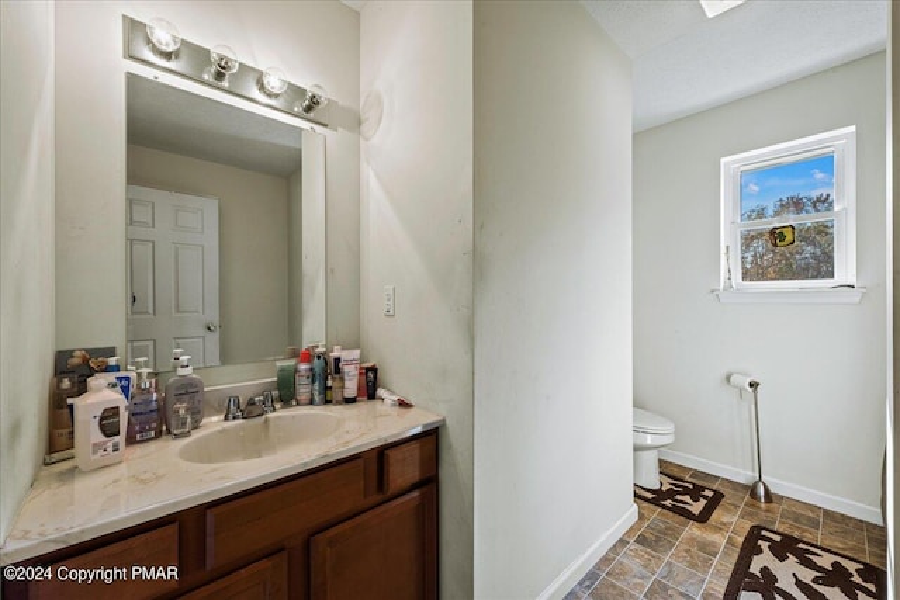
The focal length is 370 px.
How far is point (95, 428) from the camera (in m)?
0.89
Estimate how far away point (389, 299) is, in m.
1.48
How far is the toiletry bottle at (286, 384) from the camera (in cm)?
138.7
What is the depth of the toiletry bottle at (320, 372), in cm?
140.8
